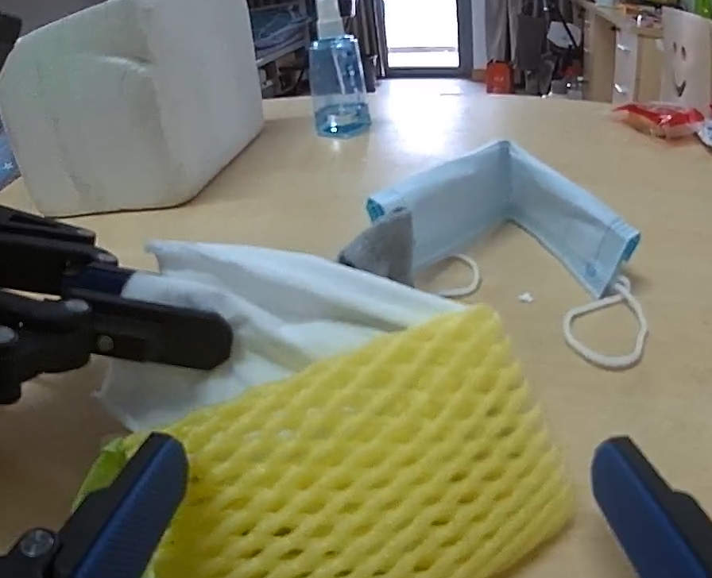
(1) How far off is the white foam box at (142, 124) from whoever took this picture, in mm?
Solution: about 291 millimetres
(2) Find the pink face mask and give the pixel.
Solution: can't see any pink face mask
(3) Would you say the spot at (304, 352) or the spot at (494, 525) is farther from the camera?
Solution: the spot at (304, 352)
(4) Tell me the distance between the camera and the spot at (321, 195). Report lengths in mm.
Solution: about 315 millimetres
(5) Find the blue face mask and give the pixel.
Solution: (516, 203)
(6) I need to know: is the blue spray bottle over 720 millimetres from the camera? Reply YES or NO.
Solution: NO
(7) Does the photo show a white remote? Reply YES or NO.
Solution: NO
